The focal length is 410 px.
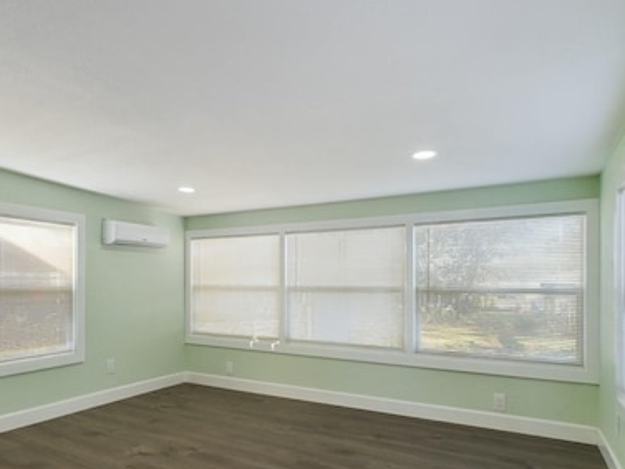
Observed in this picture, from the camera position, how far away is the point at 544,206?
393 cm

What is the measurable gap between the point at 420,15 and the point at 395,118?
925 mm

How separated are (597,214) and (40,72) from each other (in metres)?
4.12

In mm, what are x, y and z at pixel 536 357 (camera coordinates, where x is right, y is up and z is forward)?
(1954, -1123, 3802)

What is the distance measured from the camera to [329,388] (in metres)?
4.53

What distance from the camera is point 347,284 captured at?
4.67m

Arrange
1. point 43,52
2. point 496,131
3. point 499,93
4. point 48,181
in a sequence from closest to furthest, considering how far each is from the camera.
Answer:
point 43,52
point 499,93
point 496,131
point 48,181

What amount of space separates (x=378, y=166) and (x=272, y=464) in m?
2.45

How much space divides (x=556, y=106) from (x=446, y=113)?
1.83ft

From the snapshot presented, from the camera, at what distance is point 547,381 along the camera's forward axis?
146 inches

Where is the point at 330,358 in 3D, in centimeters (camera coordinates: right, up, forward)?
(18, -143, 458)

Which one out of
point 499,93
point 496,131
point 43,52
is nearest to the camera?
point 43,52

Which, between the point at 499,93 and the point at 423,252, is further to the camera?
the point at 423,252

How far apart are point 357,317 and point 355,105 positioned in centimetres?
273

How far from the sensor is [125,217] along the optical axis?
463 cm

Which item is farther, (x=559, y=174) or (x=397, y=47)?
(x=559, y=174)

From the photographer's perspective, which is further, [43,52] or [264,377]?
[264,377]

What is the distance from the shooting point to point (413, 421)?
3.93 m

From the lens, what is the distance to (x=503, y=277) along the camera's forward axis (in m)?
4.00

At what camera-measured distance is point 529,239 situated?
3.98 meters

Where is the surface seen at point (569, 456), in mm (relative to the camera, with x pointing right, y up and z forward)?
(1953, -1736, 3234)

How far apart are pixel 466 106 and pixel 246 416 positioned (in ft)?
10.8

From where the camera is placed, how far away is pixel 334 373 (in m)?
4.54
